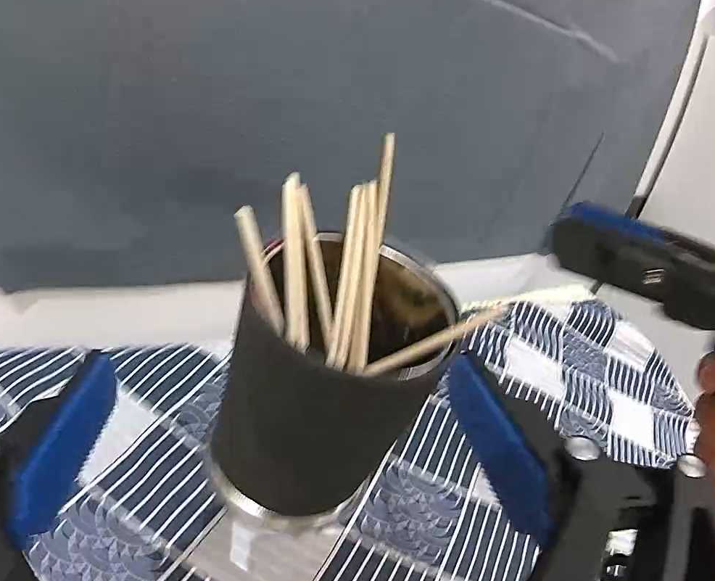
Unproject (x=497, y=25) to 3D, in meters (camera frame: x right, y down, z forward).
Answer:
(0.139, -0.234, 0.345)

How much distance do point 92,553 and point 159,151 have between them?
0.924 feet

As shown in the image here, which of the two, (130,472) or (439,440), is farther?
(439,440)

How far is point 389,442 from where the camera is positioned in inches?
8.84

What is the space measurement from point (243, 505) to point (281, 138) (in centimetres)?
26.9

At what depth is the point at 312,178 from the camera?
14.64 inches

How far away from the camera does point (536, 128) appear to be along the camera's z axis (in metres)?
0.46

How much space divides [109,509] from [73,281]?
20.4 centimetres

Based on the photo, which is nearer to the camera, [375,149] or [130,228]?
[130,228]

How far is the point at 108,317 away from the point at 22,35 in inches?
10.33

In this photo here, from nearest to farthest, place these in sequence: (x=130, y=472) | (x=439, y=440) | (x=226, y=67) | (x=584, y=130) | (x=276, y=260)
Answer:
(x=276, y=260) < (x=130, y=472) < (x=226, y=67) < (x=439, y=440) < (x=584, y=130)

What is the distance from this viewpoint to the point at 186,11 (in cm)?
23.1

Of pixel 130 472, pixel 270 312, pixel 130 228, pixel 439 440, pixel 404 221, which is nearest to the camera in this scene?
pixel 270 312

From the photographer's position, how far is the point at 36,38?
19.3cm

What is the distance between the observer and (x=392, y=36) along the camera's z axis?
31.1 cm

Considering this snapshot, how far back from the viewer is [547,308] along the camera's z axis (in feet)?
1.77

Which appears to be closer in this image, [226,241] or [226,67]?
[226,67]

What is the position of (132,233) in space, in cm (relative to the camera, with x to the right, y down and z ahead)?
(-18.2, -4.4, 32.8)

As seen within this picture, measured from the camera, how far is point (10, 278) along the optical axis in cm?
29.6

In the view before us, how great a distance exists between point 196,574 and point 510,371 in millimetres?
345

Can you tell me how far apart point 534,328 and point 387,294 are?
0.33m

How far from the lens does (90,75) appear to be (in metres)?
0.23

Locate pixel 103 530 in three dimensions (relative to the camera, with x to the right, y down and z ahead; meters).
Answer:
(-0.145, 0.154, 0.213)
